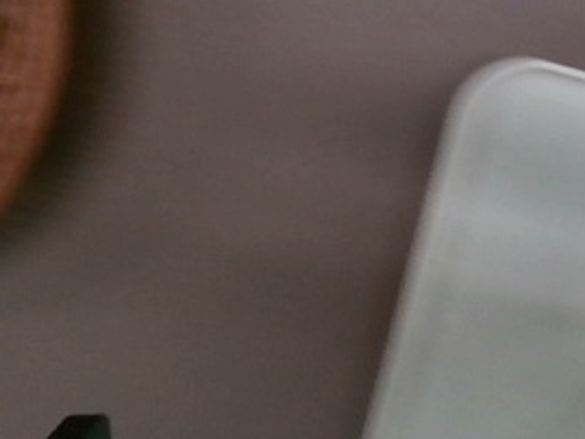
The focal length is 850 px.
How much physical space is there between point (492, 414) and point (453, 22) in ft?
0.607

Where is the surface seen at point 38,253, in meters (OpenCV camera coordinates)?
(-0.121, 0.015, 0.437)

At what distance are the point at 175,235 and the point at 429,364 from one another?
0.135 meters

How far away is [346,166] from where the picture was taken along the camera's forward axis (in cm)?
38.3

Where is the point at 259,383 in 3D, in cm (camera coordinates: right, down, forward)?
(-1.4, 8.0, 42.8)

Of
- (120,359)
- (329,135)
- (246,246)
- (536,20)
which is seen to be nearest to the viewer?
(536,20)

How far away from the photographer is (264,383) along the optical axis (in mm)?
427

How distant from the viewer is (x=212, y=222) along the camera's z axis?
1.342 ft

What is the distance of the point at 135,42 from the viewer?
0.392 metres

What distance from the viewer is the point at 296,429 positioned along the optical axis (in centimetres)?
43.0

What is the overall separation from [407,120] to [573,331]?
4.84 inches

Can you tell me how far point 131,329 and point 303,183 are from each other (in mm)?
117

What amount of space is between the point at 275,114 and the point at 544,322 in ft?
0.510

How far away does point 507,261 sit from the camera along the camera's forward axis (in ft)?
1.230

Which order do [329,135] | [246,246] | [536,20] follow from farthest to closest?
[246,246] → [329,135] → [536,20]

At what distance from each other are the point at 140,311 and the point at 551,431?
20.6 cm

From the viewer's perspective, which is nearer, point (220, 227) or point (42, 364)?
point (220, 227)

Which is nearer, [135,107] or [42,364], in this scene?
[135,107]

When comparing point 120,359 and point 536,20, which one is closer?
point 536,20

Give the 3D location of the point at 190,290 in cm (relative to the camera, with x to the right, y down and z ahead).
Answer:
(-4.7, 3.3, 42.2)

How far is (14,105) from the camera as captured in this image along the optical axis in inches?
14.11

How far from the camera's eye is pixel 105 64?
1.307ft

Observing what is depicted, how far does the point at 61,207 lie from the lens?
0.426 metres
